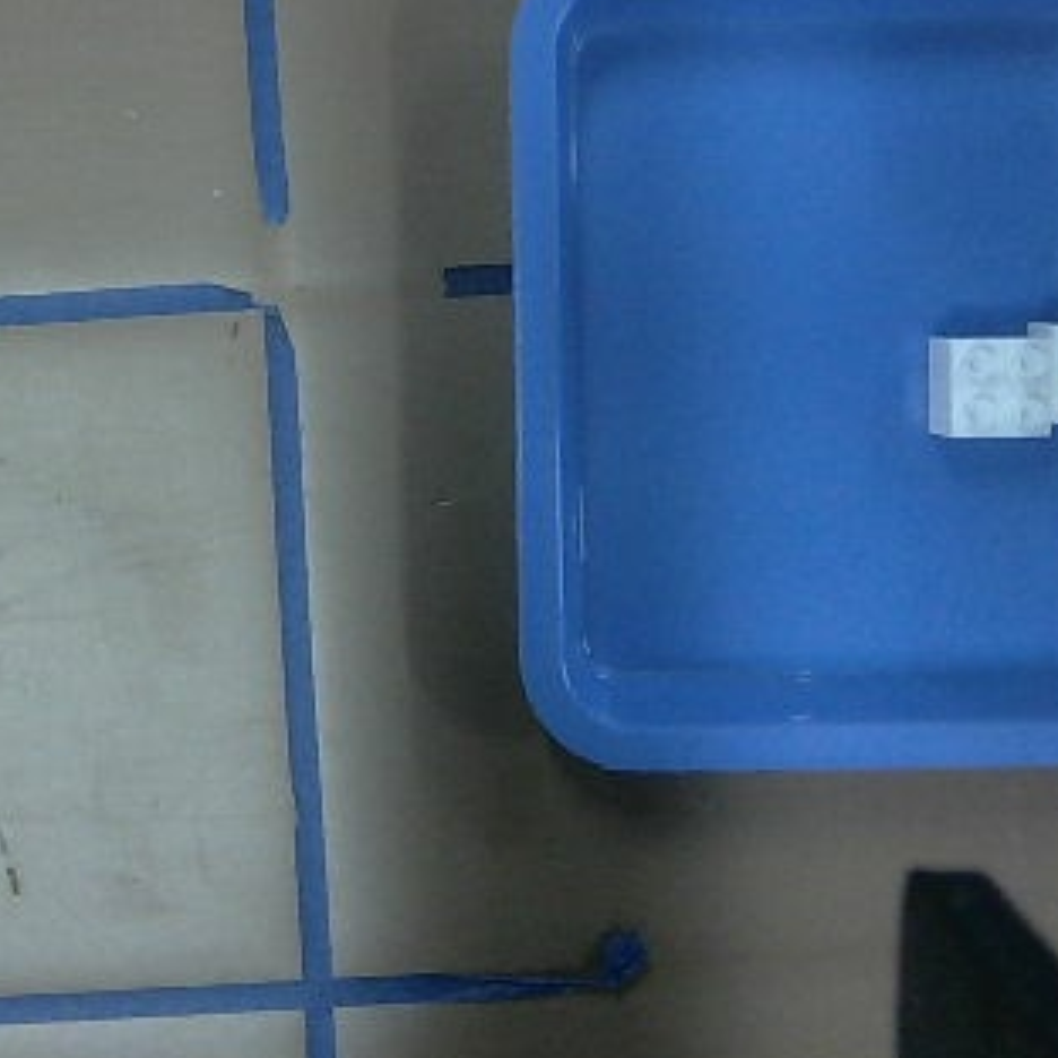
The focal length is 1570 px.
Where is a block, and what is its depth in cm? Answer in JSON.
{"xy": [985, 381], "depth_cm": 50.5}
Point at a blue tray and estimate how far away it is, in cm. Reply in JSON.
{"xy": [812, 150], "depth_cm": 52.3}
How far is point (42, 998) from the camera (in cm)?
53.9
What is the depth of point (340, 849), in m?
0.535
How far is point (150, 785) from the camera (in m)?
0.535
